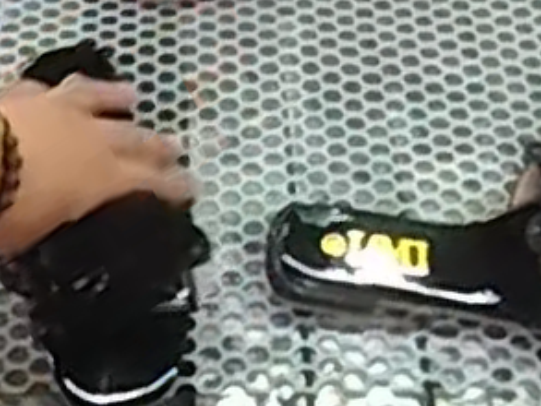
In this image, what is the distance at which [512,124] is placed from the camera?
808 millimetres

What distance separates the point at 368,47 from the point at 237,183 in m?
0.146

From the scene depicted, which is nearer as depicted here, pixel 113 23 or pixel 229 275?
pixel 229 275

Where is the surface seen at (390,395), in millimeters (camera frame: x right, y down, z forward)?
(66, 106, 697)

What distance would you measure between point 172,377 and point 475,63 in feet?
1.012

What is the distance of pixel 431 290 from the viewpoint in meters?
0.725

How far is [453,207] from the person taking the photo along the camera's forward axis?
76.1 cm

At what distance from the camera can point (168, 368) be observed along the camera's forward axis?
0.686m

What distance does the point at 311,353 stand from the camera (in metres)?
0.703

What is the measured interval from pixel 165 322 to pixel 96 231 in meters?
0.066

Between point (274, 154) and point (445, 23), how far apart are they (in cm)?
16.5

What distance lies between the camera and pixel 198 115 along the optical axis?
0.793 meters

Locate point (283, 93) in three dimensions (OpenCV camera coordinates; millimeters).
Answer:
(8, -71, 808)

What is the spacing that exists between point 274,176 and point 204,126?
5.8cm

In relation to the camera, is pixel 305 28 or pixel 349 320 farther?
pixel 305 28

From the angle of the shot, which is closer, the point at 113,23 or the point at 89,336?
the point at 89,336

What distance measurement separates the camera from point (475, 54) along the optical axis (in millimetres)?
842

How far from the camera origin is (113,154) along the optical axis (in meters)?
0.682

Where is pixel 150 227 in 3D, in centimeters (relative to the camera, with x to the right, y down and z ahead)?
(-6.5, 1.4, 67.5)

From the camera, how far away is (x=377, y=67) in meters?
0.826

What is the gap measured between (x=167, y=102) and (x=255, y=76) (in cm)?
6.2
